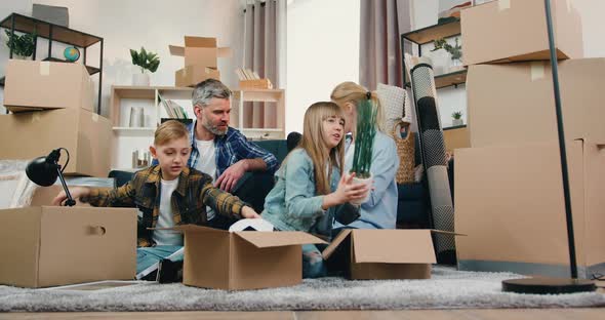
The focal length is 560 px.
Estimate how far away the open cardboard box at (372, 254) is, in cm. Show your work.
Opposite edges: (322, 254), (436, 255)
True size ≈ 31.1 cm
Size in the image = √((436 - 322)² + (255 - 254)²) = 114 px
Distance = focal length × true size / size in the image = 560 × 31.1 / 114 = 152.8 cm
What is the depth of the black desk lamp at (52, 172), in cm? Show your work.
Opposite edges: (63, 147), (64, 205)
True size ≈ 16.4 cm
Size in the image = √((64 - 63)² + (205 - 147)²) = 58 px
Distance = focal length × true size / size in the image = 560 × 16.4 / 58 = 158.3 cm
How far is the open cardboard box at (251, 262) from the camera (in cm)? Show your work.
Opposite edges: (183, 235), (325, 243)
True size ≈ 34.7 cm
Size in the image = √((325 - 183)² + (243 - 235)²) = 142 px
Distance = focal length × true size / size in the image = 560 × 34.7 / 142 = 136.8 cm
